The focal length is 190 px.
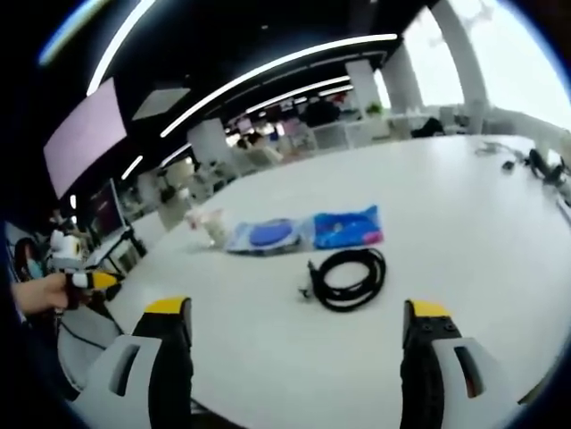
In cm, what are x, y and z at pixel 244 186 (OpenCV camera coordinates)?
(-29.4, -18.5, 106.2)

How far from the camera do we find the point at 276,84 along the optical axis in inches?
172.60

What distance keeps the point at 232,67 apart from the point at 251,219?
13.054ft

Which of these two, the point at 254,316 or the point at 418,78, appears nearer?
the point at 254,316

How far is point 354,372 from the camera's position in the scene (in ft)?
0.459

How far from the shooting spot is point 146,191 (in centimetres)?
413.4

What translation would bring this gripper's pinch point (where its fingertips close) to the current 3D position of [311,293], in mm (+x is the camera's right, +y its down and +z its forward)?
(14, 54, 132)

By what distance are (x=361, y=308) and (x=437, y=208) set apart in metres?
0.275

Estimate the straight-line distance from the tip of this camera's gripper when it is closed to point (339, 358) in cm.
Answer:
10.9

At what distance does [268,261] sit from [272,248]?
2.8 cm

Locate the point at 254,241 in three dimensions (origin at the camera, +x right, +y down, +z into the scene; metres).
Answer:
(-0.091, 0.053, 0.421)

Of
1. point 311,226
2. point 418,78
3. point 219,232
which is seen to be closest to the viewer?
point 311,226

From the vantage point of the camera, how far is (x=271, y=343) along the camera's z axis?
0.202 meters

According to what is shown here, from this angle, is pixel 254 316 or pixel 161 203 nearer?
pixel 254 316

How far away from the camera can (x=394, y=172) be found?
54.7 cm

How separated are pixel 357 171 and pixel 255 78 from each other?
5.105m

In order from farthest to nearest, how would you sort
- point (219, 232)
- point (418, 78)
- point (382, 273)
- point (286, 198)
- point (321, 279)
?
point (418, 78) → point (286, 198) → point (219, 232) → point (321, 279) → point (382, 273)

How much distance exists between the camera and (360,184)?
1.786 ft

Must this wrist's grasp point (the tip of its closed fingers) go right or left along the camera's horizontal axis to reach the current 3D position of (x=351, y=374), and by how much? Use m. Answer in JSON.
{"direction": "right", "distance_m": 0.048}

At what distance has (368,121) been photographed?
9.349 ft

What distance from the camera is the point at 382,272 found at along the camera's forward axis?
0.235 metres

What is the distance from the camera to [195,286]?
14.01 inches

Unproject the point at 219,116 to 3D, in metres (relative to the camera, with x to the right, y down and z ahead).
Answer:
(-2.255, -3.064, 4.796)

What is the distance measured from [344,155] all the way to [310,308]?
33.83 inches

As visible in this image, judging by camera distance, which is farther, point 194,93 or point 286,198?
point 194,93

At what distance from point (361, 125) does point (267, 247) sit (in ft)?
10.429

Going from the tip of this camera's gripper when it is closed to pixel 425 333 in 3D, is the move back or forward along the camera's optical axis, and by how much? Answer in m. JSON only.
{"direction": "back", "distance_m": 0.066}
